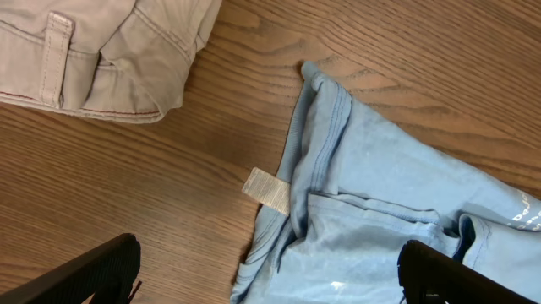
**Question:** Estimate the distance between the camera and the spot at column 204, row 170. (in millimetres) Return JSON.
**Answer:** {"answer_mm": 246}

**Question:** How far away from the viewer does the spot at column 363, row 122 sit? (in millimetres) Return JSON.
**Answer:** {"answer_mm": 227}

**Question:** How long would a straight line from the spot at column 204, row 170 to the spot at column 172, row 149 be? (in millimetres) Return JSON.
**Answer:** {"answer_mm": 33}

**Question:** How far away from the viewer does the spot at column 365, row 268 sit? (in millimetres) Return JSON.
**Answer:** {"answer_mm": 268}

